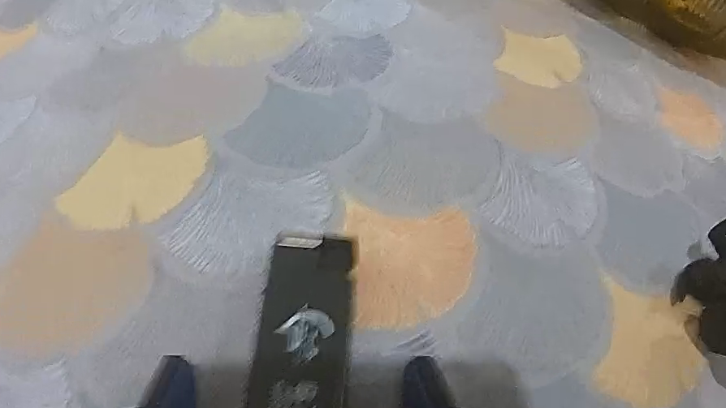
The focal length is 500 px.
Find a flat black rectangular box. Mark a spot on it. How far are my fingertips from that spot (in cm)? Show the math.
Where the fingertips would meet: pixel (293, 368), depth ≈ 13.1 cm
Flat black rectangular box: pixel (297, 387), depth ≈ 11.2 cm
Ahead = object depth - fingertip depth = 11.2 - 13.1 = -1.9 cm
Right of the fingertips ≈ 0.1 cm
Down from the fingertips ≈ -0.1 cm
Total distance = √(ahead² + right² + down²) = √((-1.9)² + 0.1² + (-0.1)²) = 1.9 cm
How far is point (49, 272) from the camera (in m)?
0.14
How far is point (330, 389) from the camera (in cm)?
11.1
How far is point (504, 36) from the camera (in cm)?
21.9
